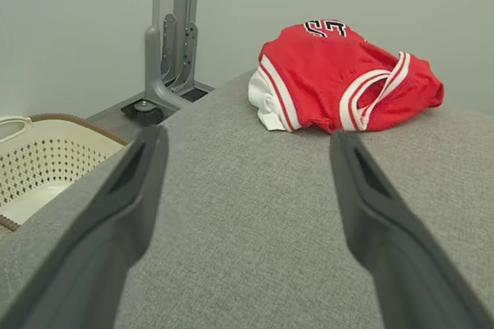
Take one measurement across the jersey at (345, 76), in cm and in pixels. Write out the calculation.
Real size ≈ 19.3 cm
Opposite edges: (252, 76), (435, 76)
Apparent size = 435 - 252 = 183 px
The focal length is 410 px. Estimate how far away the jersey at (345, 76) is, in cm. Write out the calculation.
Depth = focal length · real size / apparent size = 410 · 19.3 / 183 = 43.2 cm
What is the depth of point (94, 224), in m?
0.080
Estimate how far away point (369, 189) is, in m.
0.091
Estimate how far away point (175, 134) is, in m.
0.363
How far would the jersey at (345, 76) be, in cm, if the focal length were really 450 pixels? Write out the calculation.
Depth = focal length · real size / apparent size = 450 · 19.3 / 183 = 47.5 cm
